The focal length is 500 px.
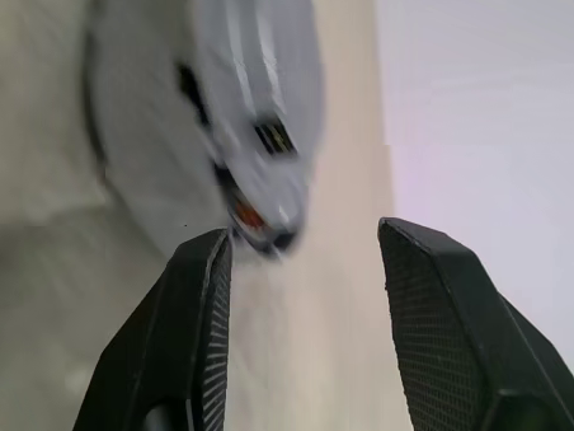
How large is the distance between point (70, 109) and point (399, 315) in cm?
8.0

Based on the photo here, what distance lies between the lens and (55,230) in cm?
10.2

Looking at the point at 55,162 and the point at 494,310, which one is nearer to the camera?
the point at 494,310

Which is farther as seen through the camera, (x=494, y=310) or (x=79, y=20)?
(x=79, y=20)

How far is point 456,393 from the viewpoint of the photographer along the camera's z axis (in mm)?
67

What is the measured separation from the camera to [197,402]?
0.060 meters

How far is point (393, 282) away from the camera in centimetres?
9.2

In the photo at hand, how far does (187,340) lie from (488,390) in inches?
1.46

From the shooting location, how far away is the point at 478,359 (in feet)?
0.204

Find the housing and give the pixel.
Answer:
[205, 93]

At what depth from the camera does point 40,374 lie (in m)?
0.093

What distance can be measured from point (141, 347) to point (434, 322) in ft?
0.134

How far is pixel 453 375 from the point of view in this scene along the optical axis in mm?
67

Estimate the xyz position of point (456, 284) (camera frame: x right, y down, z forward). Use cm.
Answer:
(2.4, 1.0, 7.2)

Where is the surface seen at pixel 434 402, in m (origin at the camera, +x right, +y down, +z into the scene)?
(0.021, 0.027, 0.073)

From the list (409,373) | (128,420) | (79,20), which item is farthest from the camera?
(79,20)

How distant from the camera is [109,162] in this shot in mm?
114
